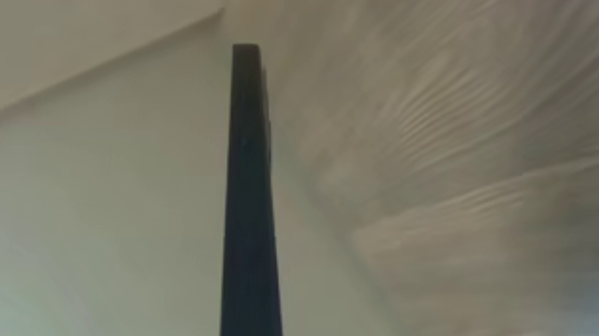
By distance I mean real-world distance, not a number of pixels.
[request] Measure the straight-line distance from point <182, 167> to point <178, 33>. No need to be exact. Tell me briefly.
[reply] About 21 cm.
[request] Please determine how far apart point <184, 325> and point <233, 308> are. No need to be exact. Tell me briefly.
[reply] Estimated: 84 cm.
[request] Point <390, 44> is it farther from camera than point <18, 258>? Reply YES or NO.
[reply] NO.
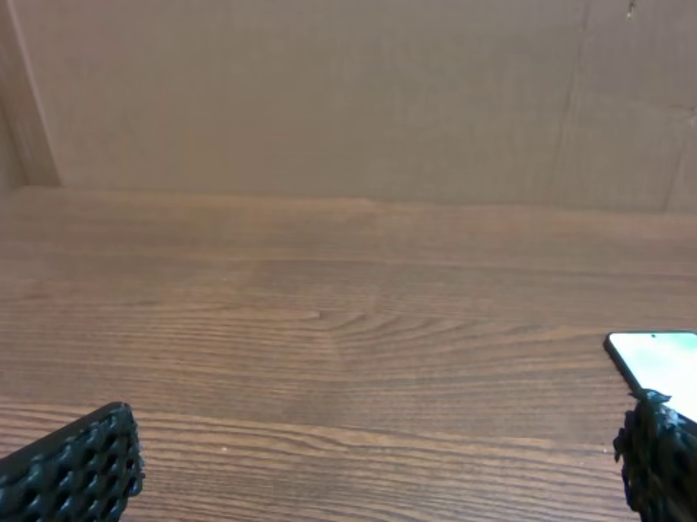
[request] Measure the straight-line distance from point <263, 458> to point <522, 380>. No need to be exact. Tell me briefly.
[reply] About 18 cm.
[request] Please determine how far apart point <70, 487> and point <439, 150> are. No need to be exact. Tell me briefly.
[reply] Estimated: 56 cm.
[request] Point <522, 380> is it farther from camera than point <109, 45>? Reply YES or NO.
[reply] NO.
